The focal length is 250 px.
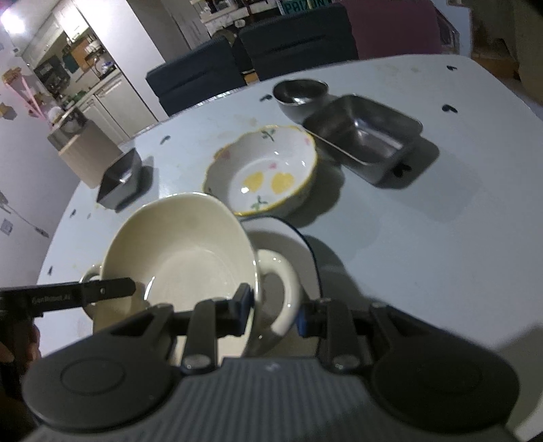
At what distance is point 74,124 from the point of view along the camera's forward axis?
444 millimetres

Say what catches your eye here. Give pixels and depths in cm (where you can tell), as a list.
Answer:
- white dark-rimmed plate (299, 248)
- yellow-rimmed floral bowl (265, 173): 34.7 cm

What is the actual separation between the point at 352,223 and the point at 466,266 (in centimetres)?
13.6

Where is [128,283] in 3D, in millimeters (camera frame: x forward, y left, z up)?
(189, 126, -42)

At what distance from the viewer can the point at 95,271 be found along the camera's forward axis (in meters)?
0.195

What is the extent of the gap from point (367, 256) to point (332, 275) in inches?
1.64

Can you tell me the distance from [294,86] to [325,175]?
0.717 feet

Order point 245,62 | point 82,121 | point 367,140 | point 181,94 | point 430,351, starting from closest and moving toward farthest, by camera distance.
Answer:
point 430,351
point 367,140
point 82,121
point 181,94
point 245,62

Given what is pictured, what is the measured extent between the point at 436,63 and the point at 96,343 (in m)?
0.693

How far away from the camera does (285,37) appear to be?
0.681 m

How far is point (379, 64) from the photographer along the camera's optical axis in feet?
1.442

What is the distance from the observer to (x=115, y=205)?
44.8cm

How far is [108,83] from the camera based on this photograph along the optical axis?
171.0cm

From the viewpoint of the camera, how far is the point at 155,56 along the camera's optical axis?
60.83 inches

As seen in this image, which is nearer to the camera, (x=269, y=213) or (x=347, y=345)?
(x=347, y=345)

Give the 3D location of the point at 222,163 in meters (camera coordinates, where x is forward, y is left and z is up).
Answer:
(0.347, 0.074, 0.103)

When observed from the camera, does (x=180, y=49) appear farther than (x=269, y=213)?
Yes

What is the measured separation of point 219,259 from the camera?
19.7 centimetres
